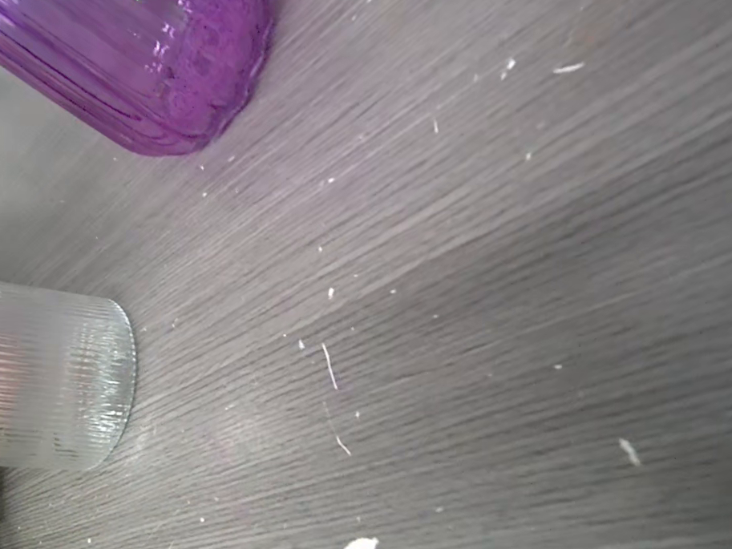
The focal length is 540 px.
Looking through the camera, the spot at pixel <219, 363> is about 22.3 centimetres away.
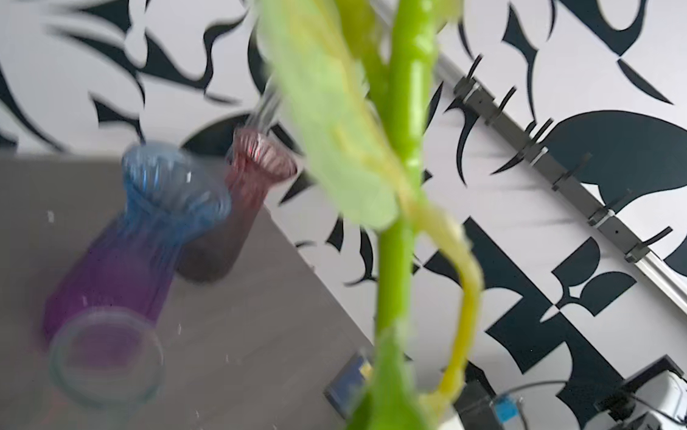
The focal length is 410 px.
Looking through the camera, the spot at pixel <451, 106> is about 75.4 centimetres away.
